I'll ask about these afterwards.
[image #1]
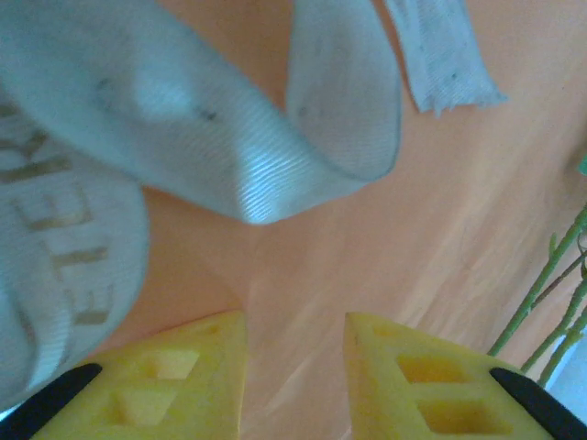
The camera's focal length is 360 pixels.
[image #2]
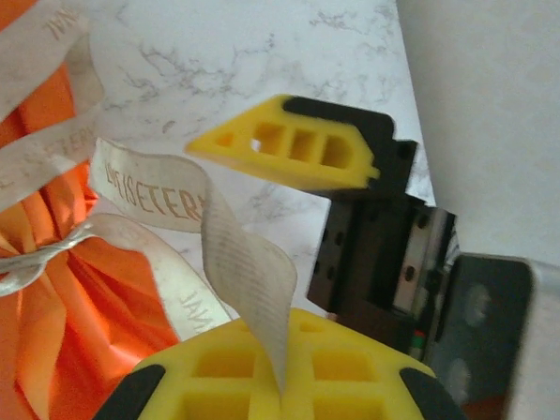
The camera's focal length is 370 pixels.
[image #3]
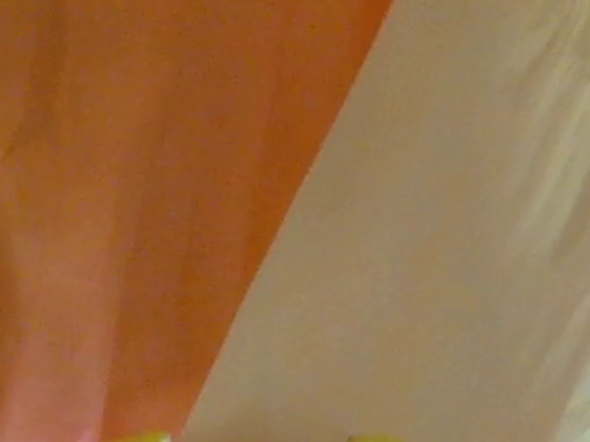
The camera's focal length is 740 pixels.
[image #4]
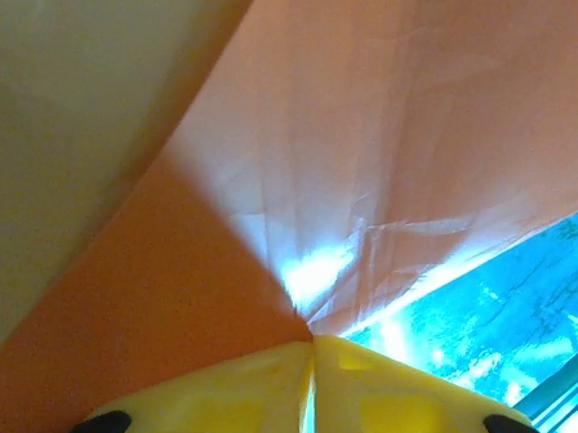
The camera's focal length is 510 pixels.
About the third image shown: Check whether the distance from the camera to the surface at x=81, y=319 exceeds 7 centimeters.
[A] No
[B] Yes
[B] Yes
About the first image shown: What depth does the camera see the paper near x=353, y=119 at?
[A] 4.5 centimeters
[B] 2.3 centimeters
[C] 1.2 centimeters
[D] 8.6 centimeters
[D] 8.6 centimeters
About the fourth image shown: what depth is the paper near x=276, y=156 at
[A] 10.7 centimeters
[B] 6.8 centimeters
[B] 6.8 centimeters
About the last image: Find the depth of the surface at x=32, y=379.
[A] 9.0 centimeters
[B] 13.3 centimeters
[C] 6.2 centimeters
[C] 6.2 centimeters
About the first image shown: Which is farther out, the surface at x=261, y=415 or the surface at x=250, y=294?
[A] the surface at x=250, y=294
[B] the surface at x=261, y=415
[B] the surface at x=261, y=415
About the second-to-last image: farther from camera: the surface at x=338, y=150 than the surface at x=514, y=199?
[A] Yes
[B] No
[B] No
